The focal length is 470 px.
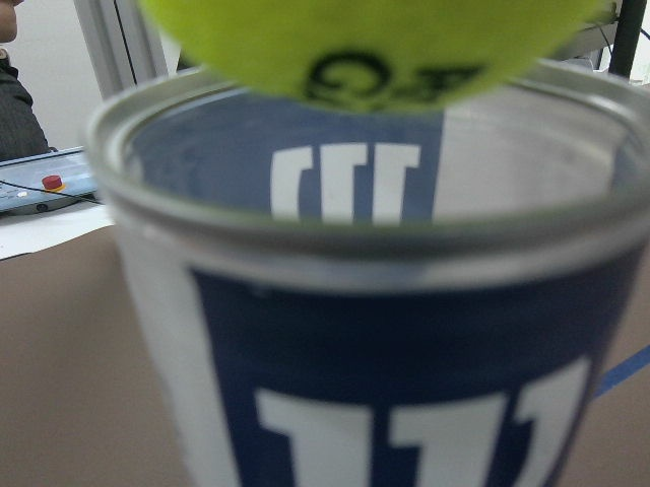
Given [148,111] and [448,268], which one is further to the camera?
[148,111]

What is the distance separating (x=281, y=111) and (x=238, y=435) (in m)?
0.101

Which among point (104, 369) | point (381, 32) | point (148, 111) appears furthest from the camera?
point (104, 369)

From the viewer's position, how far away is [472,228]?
0.098 m

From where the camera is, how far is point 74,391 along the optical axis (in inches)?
12.67

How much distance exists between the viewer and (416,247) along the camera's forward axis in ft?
0.302

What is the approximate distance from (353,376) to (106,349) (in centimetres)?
31.7

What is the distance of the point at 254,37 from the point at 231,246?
1.54 inches

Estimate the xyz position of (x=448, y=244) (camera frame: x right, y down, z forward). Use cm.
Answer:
(2.5, 0.0, 9.5)

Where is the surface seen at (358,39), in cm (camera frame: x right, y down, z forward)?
(0.5, -3.4, 7.8)

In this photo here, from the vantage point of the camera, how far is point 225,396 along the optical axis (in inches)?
4.11

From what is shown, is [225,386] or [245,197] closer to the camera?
[225,386]

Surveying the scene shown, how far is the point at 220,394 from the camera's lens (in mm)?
105

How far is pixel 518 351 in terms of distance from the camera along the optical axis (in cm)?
10.9

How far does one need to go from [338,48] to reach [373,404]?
0.223 ft

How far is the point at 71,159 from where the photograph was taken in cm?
92.4

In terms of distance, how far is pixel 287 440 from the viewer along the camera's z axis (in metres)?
0.101

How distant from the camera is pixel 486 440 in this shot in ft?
0.369

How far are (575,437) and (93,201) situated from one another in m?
0.776

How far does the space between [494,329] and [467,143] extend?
8.9 centimetres

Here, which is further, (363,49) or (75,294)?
(75,294)

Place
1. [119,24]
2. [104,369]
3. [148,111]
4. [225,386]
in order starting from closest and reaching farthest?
[225,386] → [148,111] → [104,369] → [119,24]

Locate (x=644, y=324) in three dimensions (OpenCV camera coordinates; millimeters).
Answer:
(232, 57, 341)
